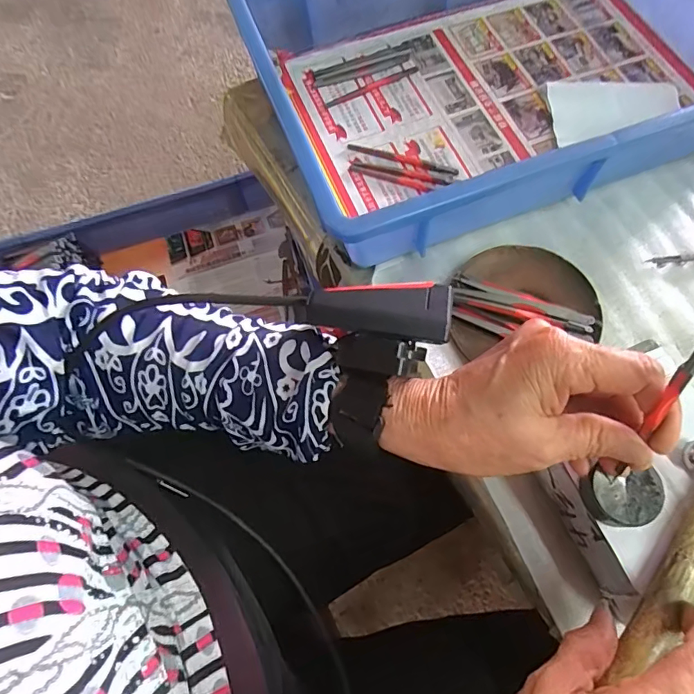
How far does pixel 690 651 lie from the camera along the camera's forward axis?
0.581ft

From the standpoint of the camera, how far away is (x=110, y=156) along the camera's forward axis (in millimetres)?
1178

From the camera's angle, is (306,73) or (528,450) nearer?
(528,450)

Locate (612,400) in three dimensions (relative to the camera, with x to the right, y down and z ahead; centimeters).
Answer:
(12.9, 2.6, 21.3)

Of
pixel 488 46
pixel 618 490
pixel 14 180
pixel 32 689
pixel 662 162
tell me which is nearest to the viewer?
pixel 32 689

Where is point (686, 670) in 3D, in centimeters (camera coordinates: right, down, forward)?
(13.5, 12.8, 17.1)

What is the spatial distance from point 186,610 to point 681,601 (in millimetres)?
253

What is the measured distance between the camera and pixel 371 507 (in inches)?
15.28

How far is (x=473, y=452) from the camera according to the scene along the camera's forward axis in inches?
8.00

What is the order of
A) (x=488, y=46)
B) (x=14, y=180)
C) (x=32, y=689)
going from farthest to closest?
(x=14, y=180)
(x=488, y=46)
(x=32, y=689)

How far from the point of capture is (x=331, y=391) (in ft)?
0.752

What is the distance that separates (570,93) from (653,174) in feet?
0.363

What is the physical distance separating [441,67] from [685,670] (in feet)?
1.625

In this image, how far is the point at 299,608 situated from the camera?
1.334ft

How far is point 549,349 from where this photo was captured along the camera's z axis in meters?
0.192

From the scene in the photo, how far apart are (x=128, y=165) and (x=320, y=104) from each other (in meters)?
0.891

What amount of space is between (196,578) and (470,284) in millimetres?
257

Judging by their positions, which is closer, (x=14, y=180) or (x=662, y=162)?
(x=662, y=162)

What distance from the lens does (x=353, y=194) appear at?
16.22 inches

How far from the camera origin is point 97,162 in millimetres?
1178

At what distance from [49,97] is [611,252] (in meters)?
1.427

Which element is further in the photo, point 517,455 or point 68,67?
point 68,67

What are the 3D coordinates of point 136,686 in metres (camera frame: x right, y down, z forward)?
(-0.086, 0.142, 0.209)
